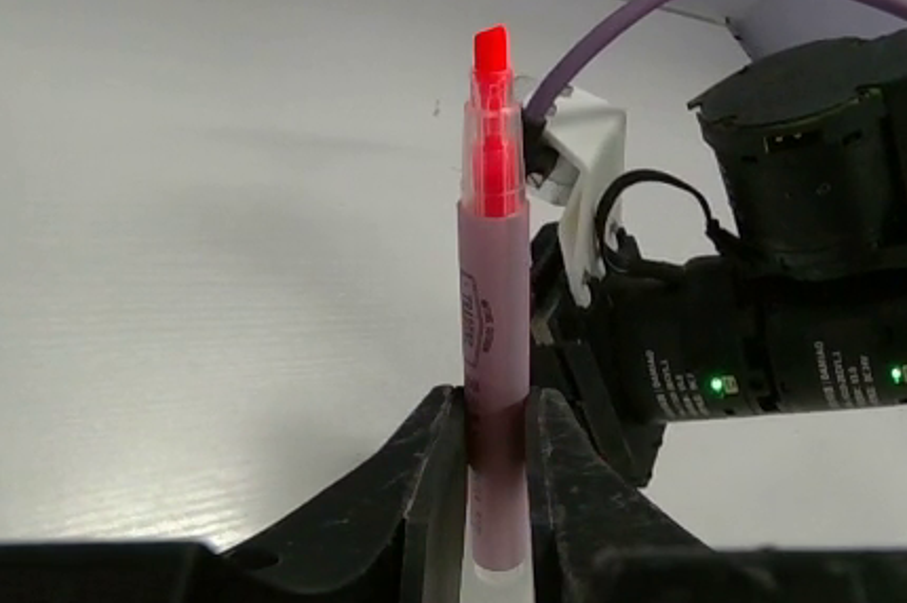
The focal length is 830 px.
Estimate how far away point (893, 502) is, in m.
0.54
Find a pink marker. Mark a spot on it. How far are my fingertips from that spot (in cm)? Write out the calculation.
Where the fingertips would meet: at (496, 403), depth ≈ 14.9 cm
Pink marker: at (492, 254), depth ≈ 12.4 cm
Forward = object depth - fingertip depth = 12.4 - 14.9 = -2.5 cm
Right of the fingertips ≈ 0.0 cm
Down from the fingertips ≈ -2.5 cm
Distance = √(forward² + right² + down²) = √((-2.5)² + 0.0² + (-2.5)²) = 3.5 cm
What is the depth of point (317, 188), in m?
0.44
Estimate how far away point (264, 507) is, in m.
0.32
